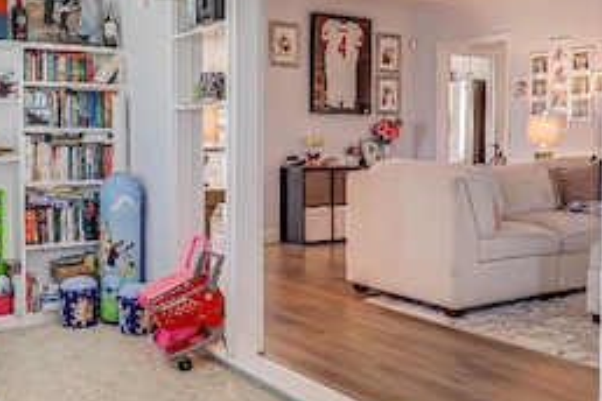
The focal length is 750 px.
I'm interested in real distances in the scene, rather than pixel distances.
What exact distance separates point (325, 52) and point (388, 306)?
12.5 ft

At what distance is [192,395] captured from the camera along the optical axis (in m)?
3.28

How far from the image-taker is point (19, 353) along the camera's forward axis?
3.87m

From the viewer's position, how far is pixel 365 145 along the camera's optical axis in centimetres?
815

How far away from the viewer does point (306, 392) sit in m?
3.26

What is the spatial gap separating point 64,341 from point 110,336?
25 cm

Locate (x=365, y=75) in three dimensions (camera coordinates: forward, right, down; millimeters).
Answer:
(8296, 706, -1415)

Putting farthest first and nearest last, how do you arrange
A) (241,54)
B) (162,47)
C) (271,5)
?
(271,5) > (162,47) > (241,54)

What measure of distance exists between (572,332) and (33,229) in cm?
316

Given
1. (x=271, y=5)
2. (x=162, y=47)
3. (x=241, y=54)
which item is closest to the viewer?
(x=241, y=54)

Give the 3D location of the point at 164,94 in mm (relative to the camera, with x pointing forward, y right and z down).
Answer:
(4217, -789, -617)

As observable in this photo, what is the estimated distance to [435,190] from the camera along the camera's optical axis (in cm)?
462

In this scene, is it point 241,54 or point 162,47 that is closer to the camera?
point 241,54

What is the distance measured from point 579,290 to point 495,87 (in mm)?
4587

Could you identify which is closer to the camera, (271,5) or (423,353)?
(423,353)

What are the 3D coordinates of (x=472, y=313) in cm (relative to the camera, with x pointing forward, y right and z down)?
(465, 103, 67)

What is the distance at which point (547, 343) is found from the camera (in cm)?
400

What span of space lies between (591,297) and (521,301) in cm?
64

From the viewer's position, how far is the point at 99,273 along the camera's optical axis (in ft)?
15.5

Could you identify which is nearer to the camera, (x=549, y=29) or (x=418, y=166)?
(x=418, y=166)

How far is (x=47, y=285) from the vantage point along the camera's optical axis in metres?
4.66

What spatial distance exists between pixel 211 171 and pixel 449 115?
10.3ft

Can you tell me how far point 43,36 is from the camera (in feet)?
14.8
